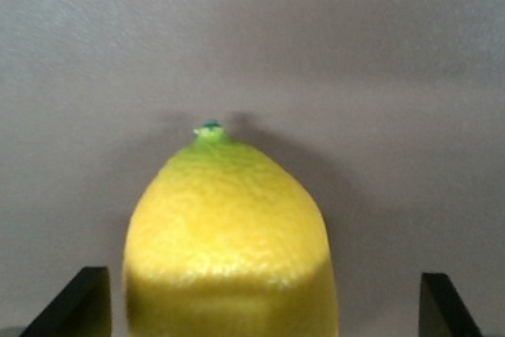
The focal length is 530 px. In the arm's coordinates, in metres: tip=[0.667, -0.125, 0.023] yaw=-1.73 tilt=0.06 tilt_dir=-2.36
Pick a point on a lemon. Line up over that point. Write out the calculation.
Lemon: at (230, 275)
Spot straight below the gripper: (265, 297)
Offset right in the image ≈ -0.008 m
Offset up in the image ≈ 0.023 m
Image right, in the arm's axes = (cos(yaw), sin(yaw)) = (cos(-1.73), sin(-1.73)) = (-0.159, -0.987)
Image up, in the arm's axes = (-sin(yaw), cos(yaw)) = (0.987, -0.159)
Move = offset right × image right + offset up × image up = -0.008 × (-0.159, -0.987) + 0.023 × (0.987, -0.159) = (0.024, 0.004) m
Target = tip + move = (0.667, -0.125) + (0.024, 0.004) = (0.691, -0.121) m
Distance to move = √(0.024² + 0.004²) = 0.024 m
Lined up before moving (within 0.02 m)? 0.024 ≥ 0.02, so no
